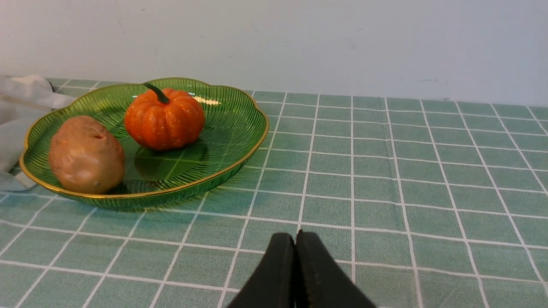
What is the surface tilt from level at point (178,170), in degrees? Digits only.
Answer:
1
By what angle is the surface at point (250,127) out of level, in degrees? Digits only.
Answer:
49
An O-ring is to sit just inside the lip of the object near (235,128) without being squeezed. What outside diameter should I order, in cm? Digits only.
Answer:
23
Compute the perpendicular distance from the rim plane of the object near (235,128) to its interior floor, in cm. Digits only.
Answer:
4
